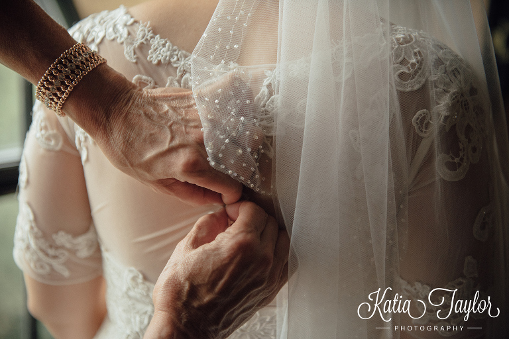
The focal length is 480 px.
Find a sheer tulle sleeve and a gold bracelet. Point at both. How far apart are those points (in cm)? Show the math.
Sheer tulle sleeve: pixel (54, 208), depth ≈ 47.7 cm
Gold bracelet: pixel (65, 75), depth ≈ 37.7 cm
Difference in the image plane ≈ 12.3 cm
Depth difference = 47.7 - 37.7 = 10.0 cm
Total distance = √(difference in the image plane² + depth difference²) = √(12.3² + 10.0²) = 15.9 cm
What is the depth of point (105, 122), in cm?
38.0
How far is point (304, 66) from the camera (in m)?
0.356
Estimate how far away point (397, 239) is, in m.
0.365
